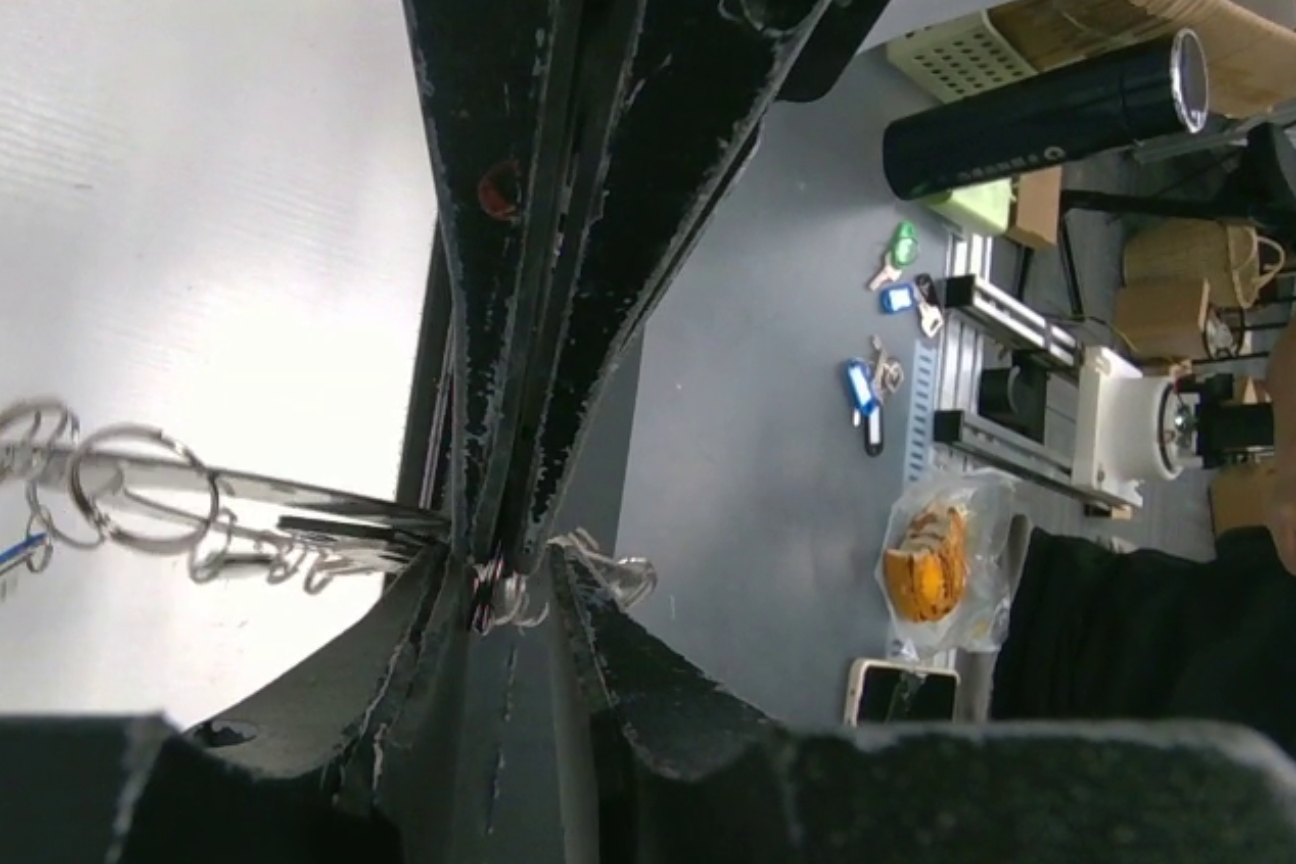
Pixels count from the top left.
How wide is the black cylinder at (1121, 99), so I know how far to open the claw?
65 mm
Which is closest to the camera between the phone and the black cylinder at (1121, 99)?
the black cylinder
